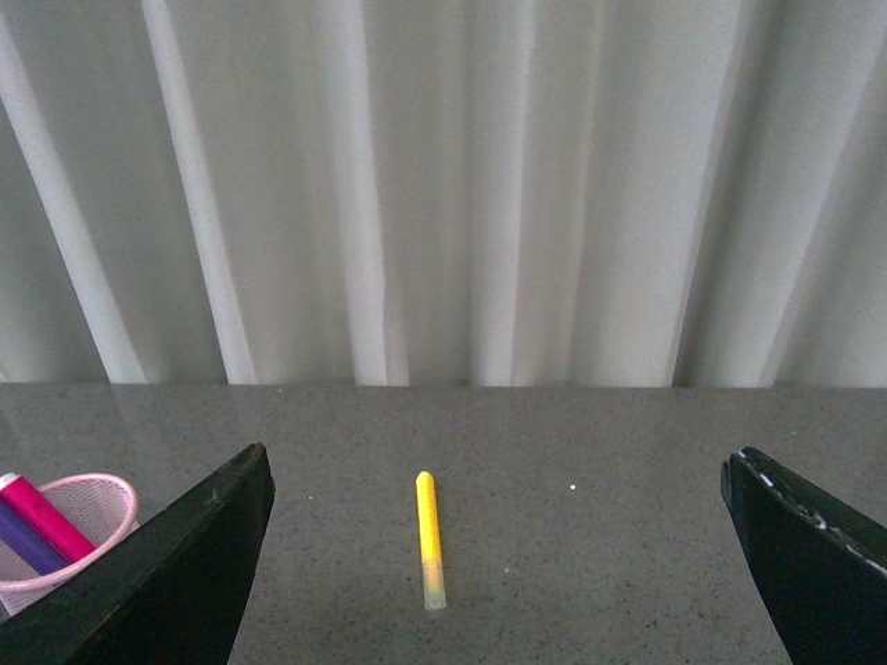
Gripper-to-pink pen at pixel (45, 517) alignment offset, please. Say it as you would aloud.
Twenty-seven centimetres left and twenty-one centimetres down
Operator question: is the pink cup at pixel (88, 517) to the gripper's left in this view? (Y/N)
Y
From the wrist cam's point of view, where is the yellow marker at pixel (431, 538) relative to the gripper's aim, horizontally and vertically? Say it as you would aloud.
Two centimetres left and twenty-nine centimetres down
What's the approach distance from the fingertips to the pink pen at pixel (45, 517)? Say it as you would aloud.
Seventeen centimetres
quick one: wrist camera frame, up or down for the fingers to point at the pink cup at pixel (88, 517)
Down
